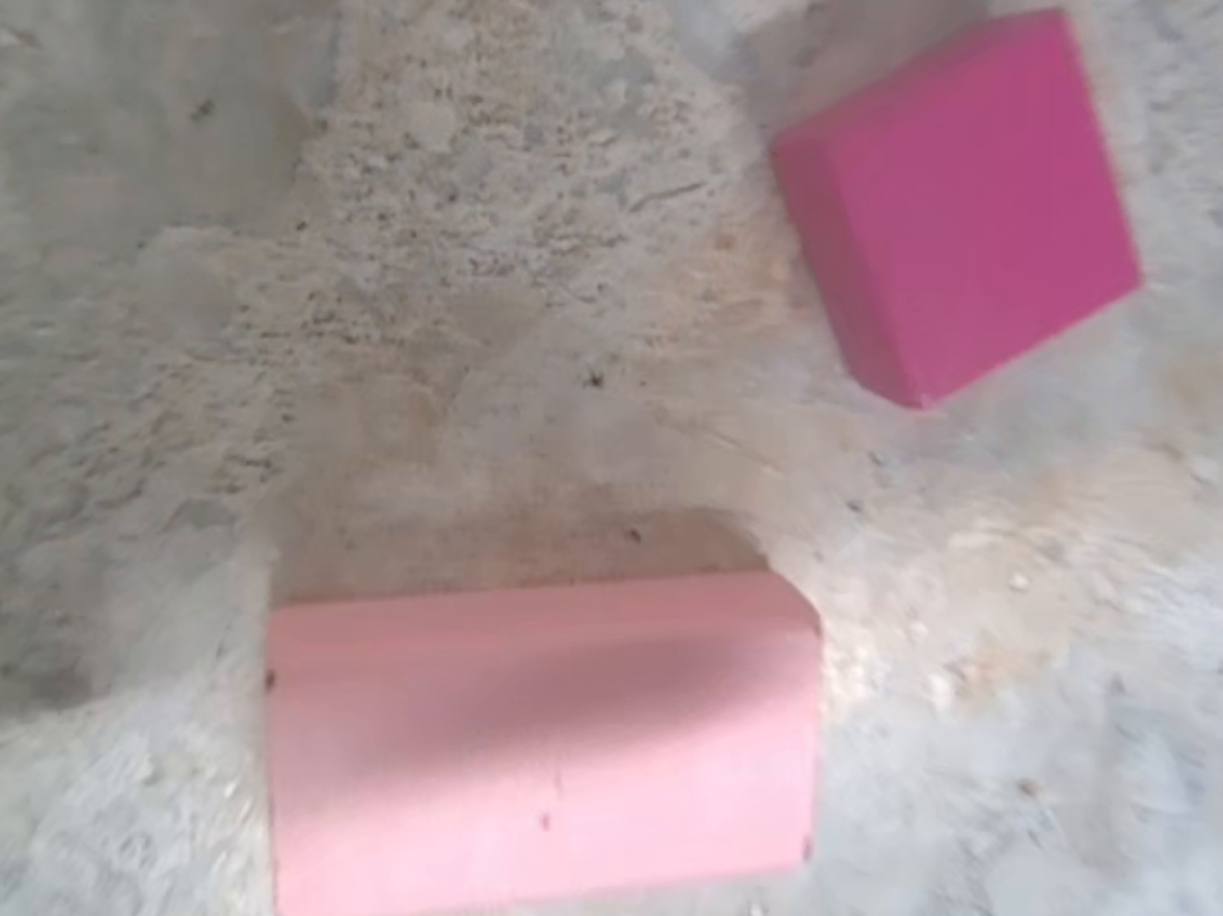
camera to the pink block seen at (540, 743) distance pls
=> The pink block seen at (540, 743) sits about 12.1 centimeters away.
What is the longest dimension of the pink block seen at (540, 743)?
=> 5.9 centimeters, roughly.
